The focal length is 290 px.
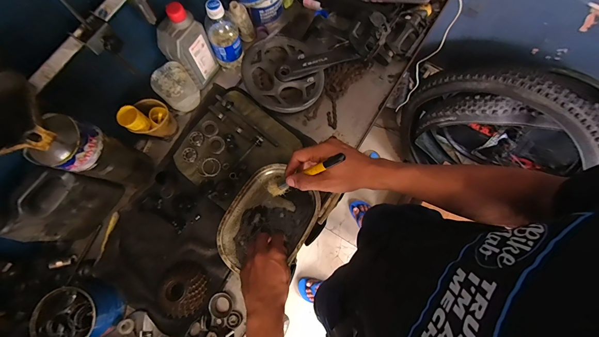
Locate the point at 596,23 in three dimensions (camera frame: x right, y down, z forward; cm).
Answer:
(79.2, -38.6, 76.9)

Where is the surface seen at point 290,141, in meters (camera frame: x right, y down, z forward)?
(-0.018, -0.057, 0.615)

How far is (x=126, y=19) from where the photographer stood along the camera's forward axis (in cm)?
47.2

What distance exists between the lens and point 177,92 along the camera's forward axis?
24.86 inches

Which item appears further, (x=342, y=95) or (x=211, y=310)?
(x=342, y=95)

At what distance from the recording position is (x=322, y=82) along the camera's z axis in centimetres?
64.6

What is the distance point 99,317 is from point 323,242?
39.29 inches

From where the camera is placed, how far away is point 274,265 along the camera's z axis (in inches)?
17.85

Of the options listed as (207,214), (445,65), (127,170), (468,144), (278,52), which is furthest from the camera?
(468,144)

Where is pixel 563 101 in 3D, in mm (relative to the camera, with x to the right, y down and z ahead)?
(761, -193, 833)

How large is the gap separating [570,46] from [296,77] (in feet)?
2.831

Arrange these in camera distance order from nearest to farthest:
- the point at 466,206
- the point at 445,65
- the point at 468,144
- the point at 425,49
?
1. the point at 466,206
2. the point at 425,49
3. the point at 445,65
4. the point at 468,144

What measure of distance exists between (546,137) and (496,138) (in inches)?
6.71

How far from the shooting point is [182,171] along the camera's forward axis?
61.0 centimetres

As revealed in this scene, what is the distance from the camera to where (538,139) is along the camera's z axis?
1193mm

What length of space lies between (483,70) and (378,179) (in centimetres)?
97.5

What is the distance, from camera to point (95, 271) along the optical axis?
546 mm

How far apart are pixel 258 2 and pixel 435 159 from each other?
111.0 cm

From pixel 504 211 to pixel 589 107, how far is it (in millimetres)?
749

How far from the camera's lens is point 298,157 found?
0.450m

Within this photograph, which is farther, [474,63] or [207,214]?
[474,63]

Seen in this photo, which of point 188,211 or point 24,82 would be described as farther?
point 188,211

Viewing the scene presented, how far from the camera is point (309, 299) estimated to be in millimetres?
1314
